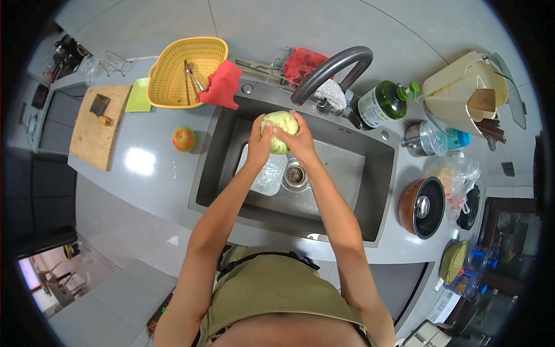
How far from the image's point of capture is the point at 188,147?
0.458 metres

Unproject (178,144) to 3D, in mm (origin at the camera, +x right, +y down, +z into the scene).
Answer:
(-273, -85, 436)

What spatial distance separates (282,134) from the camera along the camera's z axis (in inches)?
15.46

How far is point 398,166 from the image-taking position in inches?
21.64

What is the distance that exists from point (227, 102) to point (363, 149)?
62.4 cm

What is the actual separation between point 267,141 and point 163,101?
37.0 cm

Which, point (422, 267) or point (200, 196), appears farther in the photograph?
point (422, 267)

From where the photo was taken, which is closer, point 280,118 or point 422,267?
point 280,118

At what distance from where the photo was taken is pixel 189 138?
0.448m

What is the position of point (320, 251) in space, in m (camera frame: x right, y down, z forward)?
(0.140, 0.244, 0.521)

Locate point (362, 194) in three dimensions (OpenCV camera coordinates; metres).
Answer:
(0.376, 0.086, 0.709)

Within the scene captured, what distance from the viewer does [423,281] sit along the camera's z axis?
58.7 cm

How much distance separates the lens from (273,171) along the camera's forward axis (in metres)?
0.690

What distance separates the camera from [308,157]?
14.96 inches

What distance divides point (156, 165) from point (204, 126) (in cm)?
20.6

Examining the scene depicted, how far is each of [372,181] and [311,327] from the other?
24.86 inches

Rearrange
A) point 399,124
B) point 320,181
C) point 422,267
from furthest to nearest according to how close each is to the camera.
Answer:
point 422,267, point 399,124, point 320,181

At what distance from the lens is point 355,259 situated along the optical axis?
0.299 metres

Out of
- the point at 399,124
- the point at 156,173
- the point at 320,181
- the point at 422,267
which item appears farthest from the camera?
the point at 422,267

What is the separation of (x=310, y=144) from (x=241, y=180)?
0.172 metres

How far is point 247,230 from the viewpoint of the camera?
0.502 metres

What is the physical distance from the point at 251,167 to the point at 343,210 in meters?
0.220

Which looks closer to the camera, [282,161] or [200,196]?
[200,196]
